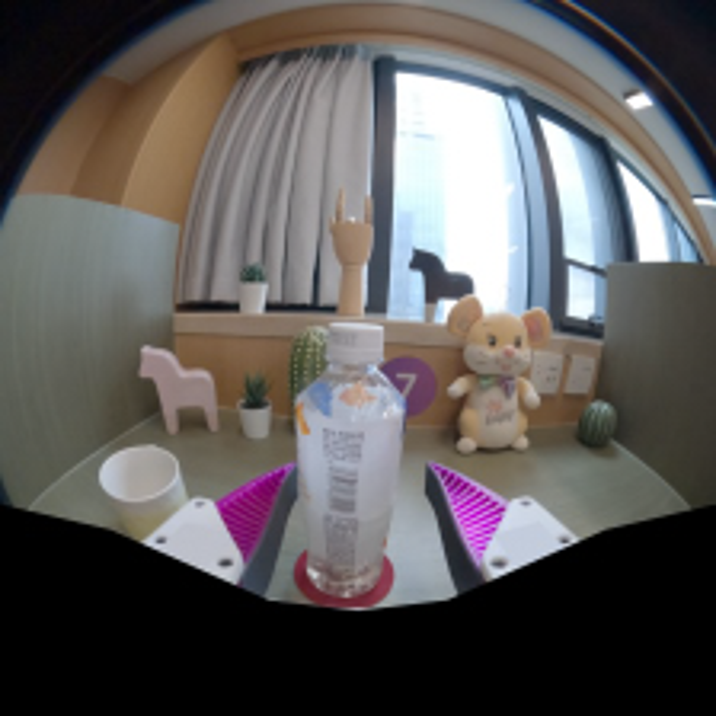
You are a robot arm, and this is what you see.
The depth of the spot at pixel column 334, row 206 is 748 mm.
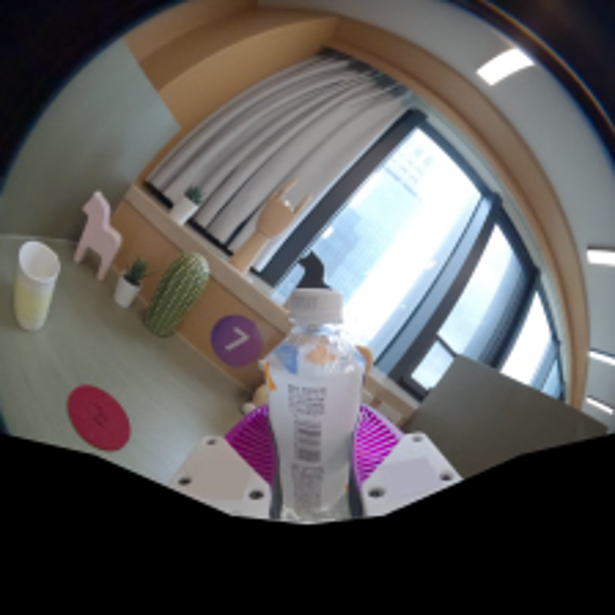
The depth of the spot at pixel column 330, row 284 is 1159 mm.
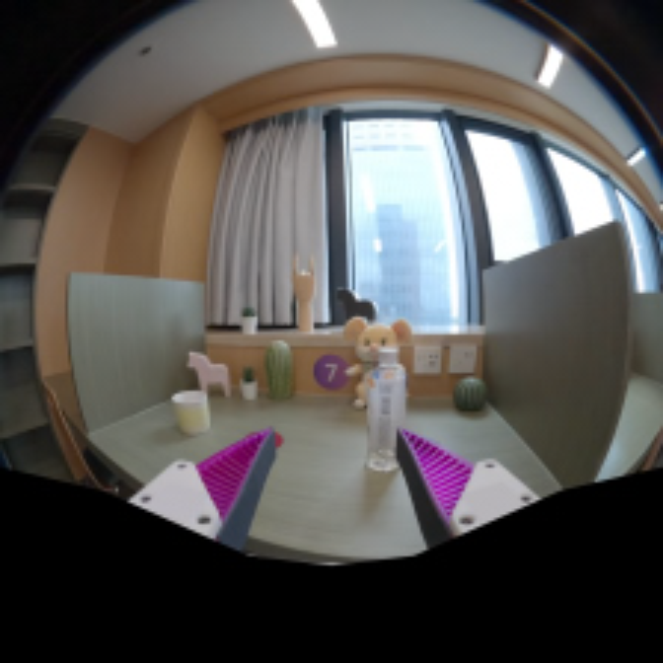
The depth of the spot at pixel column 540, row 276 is 365 mm.
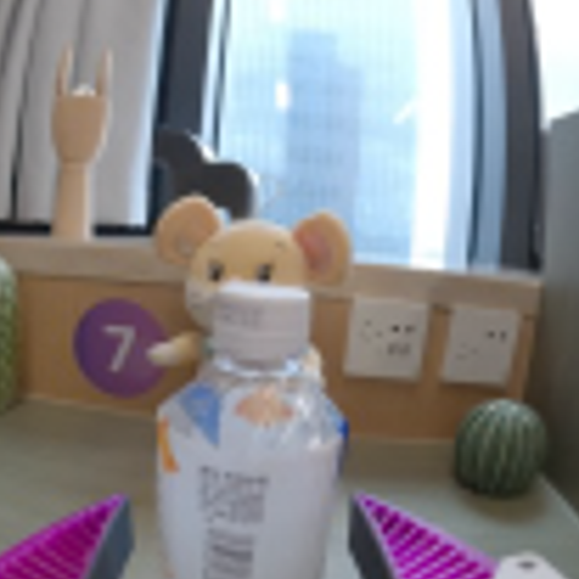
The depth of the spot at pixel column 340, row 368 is 546 mm.
